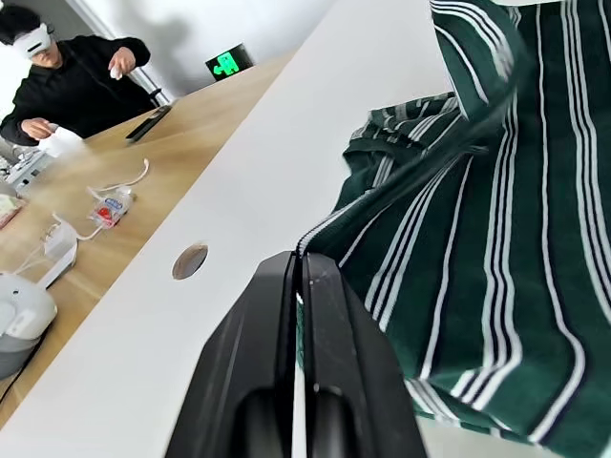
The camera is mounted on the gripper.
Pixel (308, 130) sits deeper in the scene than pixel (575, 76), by 18 centimeters.
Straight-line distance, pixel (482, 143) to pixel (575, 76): 8 centimeters.
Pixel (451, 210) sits 18 centimeters from the camera.
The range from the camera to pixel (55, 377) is 29 centimeters.
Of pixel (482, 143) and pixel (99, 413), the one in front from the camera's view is pixel (482, 143).
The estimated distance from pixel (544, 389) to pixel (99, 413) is 30 centimeters.
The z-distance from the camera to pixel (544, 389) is 11 centimeters.
